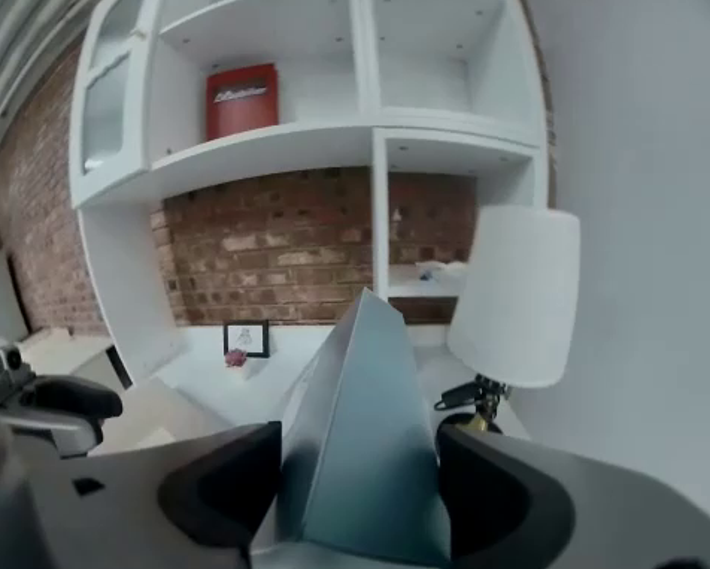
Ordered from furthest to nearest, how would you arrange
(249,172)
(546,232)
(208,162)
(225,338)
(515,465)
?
(225,338), (249,172), (208,162), (546,232), (515,465)

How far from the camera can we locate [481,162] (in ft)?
1.282

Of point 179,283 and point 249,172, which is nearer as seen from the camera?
point 249,172

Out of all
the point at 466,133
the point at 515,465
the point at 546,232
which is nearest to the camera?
the point at 515,465

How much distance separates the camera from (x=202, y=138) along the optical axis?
45.5 cm

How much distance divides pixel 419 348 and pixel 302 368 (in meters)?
0.342

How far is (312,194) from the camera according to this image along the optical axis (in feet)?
2.055

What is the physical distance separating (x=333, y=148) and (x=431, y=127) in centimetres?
18.6

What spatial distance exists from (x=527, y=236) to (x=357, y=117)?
0.283 metres

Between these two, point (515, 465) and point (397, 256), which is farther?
point (397, 256)

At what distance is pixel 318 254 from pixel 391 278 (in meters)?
0.311

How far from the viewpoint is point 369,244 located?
657 millimetres

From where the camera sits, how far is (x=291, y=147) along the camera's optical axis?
0.379 meters

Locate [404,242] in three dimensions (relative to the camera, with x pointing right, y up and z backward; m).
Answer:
(0.144, 0.123, -0.650)

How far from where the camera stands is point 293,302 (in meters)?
0.714

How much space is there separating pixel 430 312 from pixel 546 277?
532 millimetres

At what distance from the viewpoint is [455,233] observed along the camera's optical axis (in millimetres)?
637

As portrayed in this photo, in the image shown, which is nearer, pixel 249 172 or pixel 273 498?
pixel 273 498

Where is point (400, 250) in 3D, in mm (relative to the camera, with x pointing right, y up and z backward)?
(132, 102, -656)

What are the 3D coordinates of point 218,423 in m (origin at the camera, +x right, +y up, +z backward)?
(-0.248, -0.240, -0.322)

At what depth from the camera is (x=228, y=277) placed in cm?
70.0

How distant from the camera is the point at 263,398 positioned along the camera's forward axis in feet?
1.529

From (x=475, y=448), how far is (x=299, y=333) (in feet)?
2.102
